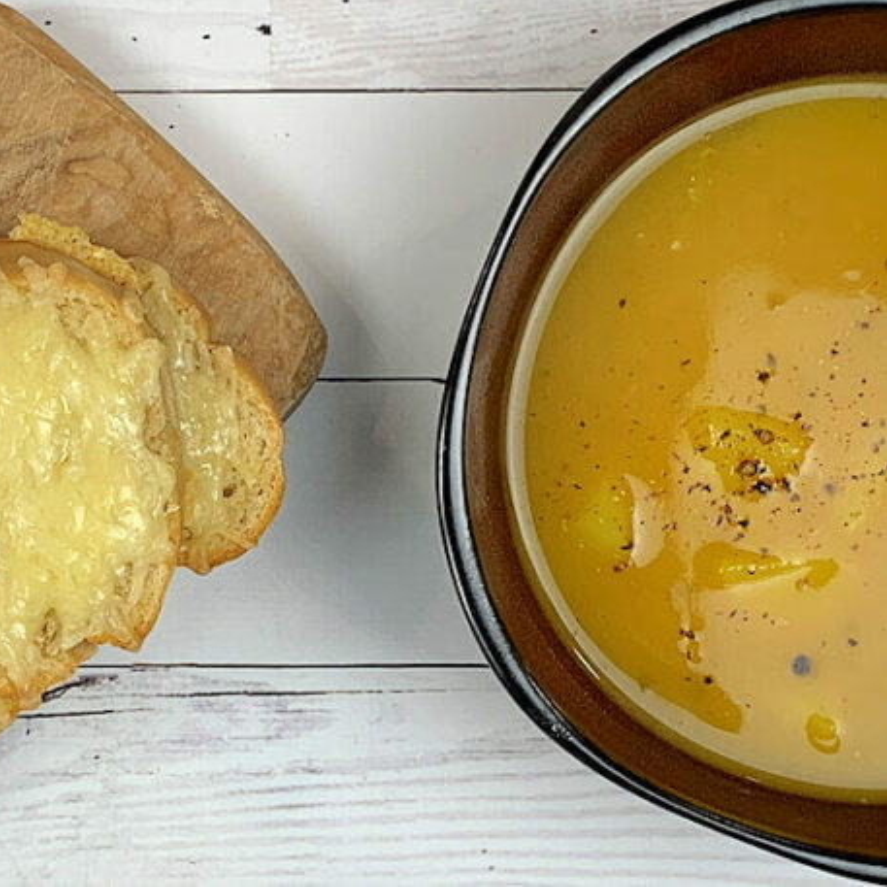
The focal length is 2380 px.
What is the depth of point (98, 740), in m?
0.593
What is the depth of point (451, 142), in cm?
58.2
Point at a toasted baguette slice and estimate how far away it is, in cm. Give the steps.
Pixel: (45, 470)
Edges: (37, 699), (41, 249)
Span in pixels = √((41 − 37)² + (699 − 249)²) = 450 px
Physical span ≈ 10.0 cm
Distance = focal length × physical span ÷ span in pixels = 2380 × 10.0 ÷ 450 = 52.9 cm
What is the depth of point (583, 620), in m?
0.537
